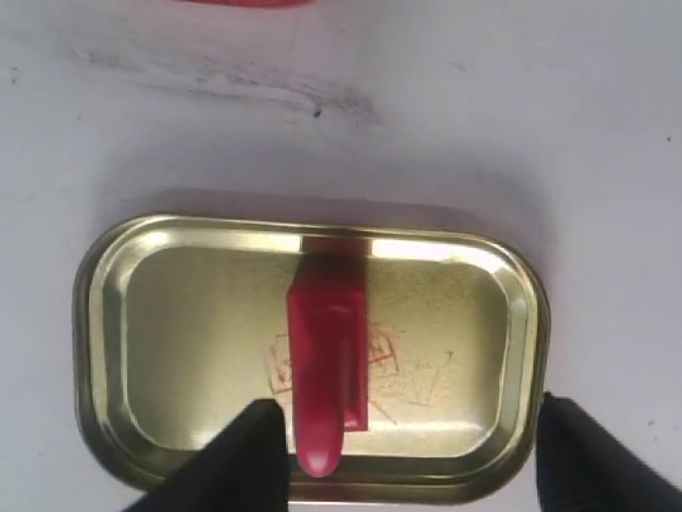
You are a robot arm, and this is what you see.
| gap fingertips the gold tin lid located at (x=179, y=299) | 10 centimetres |
